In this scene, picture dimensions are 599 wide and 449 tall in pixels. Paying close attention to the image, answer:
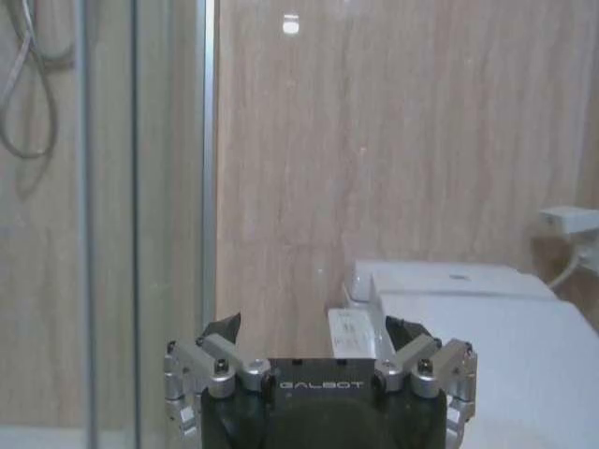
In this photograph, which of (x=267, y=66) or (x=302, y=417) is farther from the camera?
(x=267, y=66)

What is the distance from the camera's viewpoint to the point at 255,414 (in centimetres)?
11.2

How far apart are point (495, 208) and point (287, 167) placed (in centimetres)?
60.9

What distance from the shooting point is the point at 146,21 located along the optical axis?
2.471ft

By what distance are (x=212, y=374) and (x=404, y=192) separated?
2.688 feet

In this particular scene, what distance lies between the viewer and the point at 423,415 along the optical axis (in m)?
0.114

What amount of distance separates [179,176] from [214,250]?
175mm

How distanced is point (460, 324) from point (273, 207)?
0.512 meters

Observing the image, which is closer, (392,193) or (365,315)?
(365,315)

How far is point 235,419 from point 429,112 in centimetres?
89.0

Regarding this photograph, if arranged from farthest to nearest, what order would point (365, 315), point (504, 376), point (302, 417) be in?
point (365, 315) > point (504, 376) > point (302, 417)

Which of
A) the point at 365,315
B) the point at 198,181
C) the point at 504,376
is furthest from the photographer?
the point at 198,181

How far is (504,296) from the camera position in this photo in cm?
58.8

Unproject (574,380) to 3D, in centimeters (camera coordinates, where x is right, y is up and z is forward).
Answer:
(40.9, -16.6, 45.1)

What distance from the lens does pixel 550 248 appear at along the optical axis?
0.882 m

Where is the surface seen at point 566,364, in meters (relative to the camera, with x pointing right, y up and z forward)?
(0.417, -0.155, 0.472)

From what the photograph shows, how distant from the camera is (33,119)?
0.799 meters

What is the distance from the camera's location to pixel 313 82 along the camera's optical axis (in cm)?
83.9

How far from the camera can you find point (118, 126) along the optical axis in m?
0.799

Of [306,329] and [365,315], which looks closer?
[365,315]

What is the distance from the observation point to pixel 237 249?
2.807 feet

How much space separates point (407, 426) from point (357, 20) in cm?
88.6

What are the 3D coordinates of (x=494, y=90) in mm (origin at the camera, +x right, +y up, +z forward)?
(552, 305, 858)
